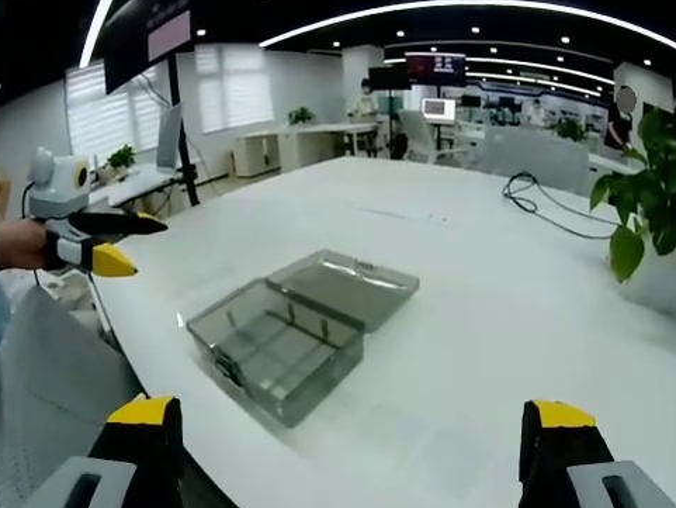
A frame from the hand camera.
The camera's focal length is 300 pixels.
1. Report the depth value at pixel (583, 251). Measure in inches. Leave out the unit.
17.4
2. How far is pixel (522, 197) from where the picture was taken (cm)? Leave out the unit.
73.9
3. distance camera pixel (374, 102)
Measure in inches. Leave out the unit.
153.4
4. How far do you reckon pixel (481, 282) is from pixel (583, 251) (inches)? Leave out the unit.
11.5
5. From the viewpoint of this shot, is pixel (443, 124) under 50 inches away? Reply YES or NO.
NO
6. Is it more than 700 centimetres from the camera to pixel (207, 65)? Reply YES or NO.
NO
